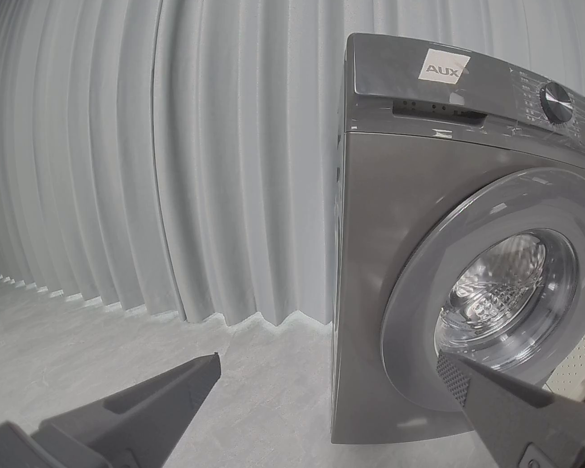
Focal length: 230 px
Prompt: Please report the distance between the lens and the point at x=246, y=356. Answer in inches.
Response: 32.1 in

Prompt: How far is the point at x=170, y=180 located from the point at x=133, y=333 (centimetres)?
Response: 70.4 cm

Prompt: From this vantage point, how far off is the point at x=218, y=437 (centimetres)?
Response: 50.9 cm

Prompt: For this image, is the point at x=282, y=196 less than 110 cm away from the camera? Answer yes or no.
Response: yes

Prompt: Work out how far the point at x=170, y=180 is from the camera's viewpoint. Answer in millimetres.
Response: 804 mm

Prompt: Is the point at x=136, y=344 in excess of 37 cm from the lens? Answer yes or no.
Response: yes

